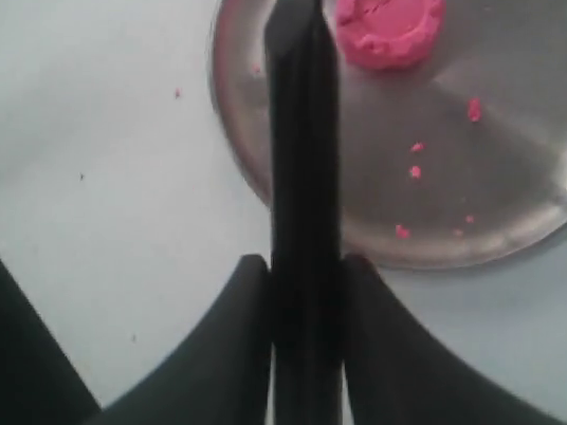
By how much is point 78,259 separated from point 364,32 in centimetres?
22.9

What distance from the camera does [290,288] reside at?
10.5 cm

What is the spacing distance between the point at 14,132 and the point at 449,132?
0.283m

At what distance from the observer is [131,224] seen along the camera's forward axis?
1.109 ft

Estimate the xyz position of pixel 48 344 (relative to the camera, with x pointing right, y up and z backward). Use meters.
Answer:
(-0.146, -0.081, -0.334)

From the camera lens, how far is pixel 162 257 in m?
0.334

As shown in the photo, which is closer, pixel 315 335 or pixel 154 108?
pixel 315 335

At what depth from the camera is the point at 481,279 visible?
314mm

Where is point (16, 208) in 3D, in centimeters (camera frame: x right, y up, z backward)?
(-17.4, 0.3, -34.7)

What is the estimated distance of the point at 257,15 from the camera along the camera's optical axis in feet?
1.103

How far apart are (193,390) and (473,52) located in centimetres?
30.6

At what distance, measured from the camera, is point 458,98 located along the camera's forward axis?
31.7 cm

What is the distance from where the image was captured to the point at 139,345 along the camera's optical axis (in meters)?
0.330

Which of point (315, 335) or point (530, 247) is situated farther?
point (530, 247)

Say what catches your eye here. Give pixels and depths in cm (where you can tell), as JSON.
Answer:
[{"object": "dough", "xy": [389, 11], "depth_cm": 31.1}, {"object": "knife", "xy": [303, 111]}]

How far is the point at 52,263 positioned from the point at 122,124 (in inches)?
3.93

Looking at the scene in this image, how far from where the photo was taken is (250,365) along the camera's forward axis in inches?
3.10
